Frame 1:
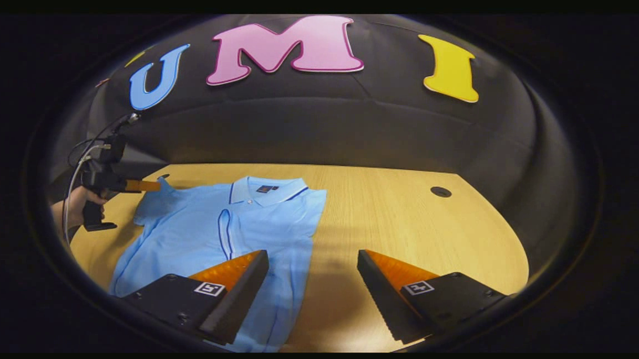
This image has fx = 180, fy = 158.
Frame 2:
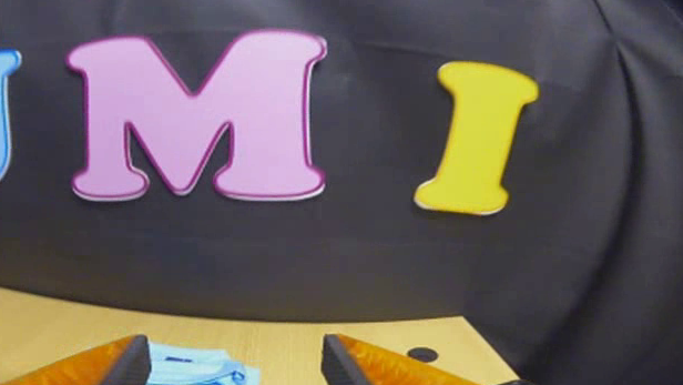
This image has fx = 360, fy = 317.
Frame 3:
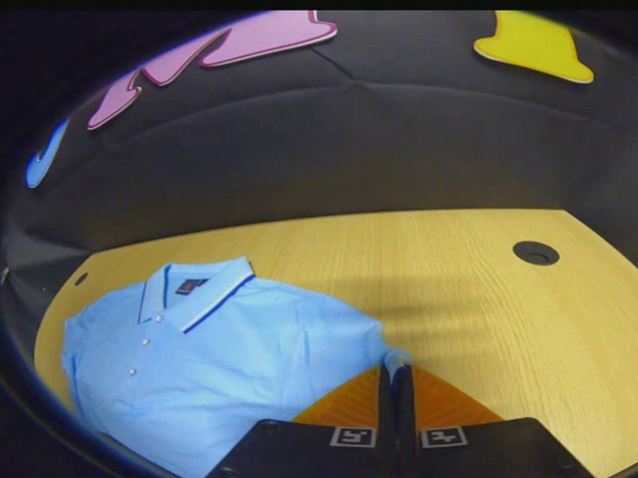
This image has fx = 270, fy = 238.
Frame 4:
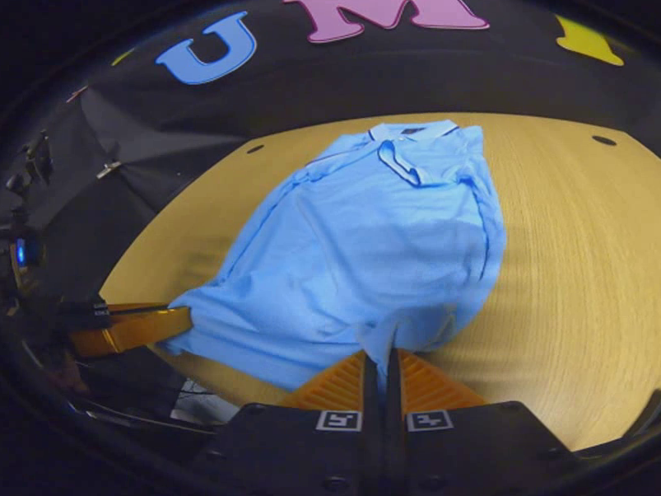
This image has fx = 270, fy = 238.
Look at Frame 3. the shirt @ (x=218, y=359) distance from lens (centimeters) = 20
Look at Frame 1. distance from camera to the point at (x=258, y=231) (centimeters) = 27
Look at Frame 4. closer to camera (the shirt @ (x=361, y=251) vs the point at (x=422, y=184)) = shirt @ (x=361, y=251)
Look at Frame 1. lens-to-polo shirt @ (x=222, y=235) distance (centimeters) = 24
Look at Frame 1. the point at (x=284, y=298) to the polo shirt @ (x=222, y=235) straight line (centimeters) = 16
